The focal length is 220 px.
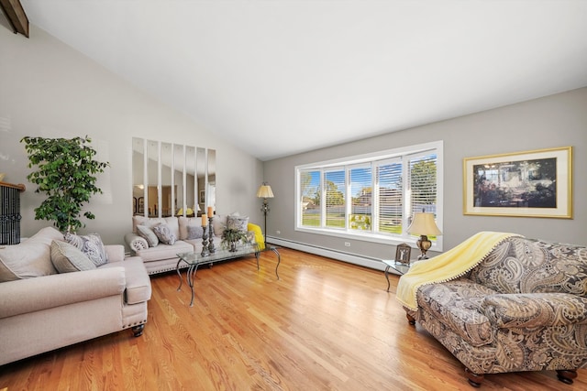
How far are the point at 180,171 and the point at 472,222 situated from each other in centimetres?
530

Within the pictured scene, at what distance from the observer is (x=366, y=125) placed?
11.5 feet

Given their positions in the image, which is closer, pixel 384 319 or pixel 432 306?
pixel 432 306

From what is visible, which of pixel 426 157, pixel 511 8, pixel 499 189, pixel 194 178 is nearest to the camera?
pixel 511 8

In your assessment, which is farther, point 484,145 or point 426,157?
point 426,157

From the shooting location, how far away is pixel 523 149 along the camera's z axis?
96.0 inches

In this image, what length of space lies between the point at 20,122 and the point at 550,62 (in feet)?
22.3

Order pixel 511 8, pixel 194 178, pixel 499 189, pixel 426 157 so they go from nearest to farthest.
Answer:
pixel 511 8 → pixel 499 189 → pixel 426 157 → pixel 194 178

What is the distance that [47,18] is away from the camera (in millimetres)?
3285

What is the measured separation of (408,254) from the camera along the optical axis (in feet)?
9.04

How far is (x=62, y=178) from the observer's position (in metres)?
3.07

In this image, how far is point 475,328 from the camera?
55.1 inches

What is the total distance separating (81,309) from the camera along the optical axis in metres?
1.69

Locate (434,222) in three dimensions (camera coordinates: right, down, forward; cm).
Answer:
(164, 32, 252)

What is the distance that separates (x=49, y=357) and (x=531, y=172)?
191 inches

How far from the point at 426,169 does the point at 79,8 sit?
5426 millimetres

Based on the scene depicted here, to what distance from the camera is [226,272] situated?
3646 mm

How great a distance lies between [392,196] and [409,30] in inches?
96.4

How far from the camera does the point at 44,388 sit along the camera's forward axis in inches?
54.4

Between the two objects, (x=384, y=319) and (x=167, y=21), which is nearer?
(x=384, y=319)

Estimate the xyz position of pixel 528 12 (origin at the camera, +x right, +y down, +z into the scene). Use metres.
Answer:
(1.84, -1.44, 1.69)

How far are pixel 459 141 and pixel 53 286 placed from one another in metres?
4.39

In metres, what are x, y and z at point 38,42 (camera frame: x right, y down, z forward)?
(-4.16, -2.49, 3.51)
